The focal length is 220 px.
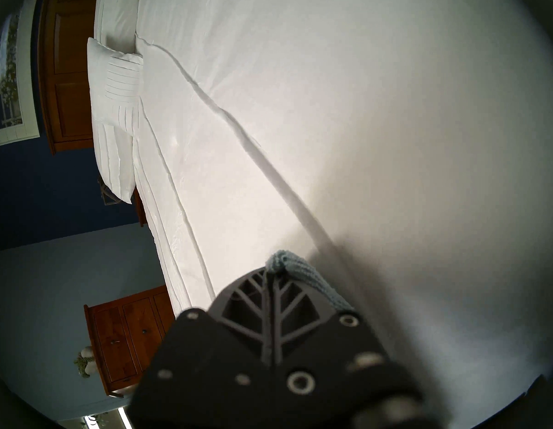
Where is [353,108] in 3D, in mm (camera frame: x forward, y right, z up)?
(100, 36, 49)

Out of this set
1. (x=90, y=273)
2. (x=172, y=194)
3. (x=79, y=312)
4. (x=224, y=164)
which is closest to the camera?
(x=224, y=164)

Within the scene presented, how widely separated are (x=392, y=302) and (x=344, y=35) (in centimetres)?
12.7

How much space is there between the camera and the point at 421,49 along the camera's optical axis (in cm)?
7.1

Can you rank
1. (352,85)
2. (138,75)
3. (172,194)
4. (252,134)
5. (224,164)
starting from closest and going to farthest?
(352,85) < (252,134) < (224,164) < (172,194) < (138,75)

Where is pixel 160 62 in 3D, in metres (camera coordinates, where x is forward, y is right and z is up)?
(0.422, -0.249, 0.327)

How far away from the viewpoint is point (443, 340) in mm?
77

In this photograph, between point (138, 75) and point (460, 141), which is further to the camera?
point (138, 75)

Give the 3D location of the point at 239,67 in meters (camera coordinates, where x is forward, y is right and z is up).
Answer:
(0.181, -0.032, 0.127)

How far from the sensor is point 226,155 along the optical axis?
22.4 cm

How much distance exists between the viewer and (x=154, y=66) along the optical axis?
1.542ft

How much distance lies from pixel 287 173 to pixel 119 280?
2391 millimetres

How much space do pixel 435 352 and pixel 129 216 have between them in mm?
2690

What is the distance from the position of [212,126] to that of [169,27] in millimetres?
293

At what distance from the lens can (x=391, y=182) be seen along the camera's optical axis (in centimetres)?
9.1

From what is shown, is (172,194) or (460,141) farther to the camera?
(172,194)

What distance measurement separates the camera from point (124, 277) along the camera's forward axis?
194.8 centimetres

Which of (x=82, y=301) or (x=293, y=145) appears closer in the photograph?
(x=293, y=145)

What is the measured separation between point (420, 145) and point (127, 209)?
2.587 m

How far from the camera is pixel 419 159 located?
80mm

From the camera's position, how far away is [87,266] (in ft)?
6.151

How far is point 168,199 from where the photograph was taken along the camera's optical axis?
1.698 feet

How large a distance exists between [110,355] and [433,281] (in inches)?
72.37
